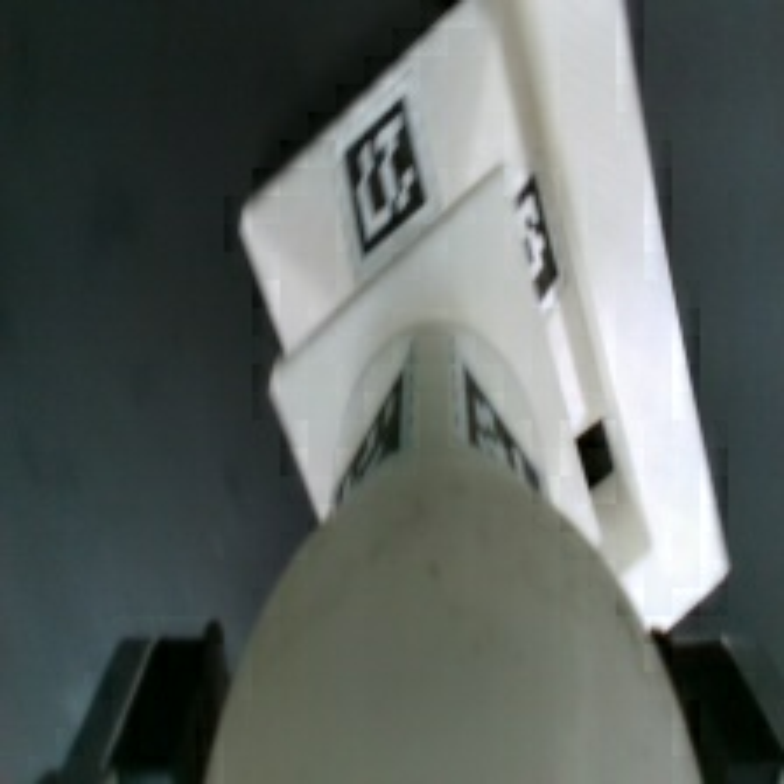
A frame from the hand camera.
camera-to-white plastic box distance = 0.117m
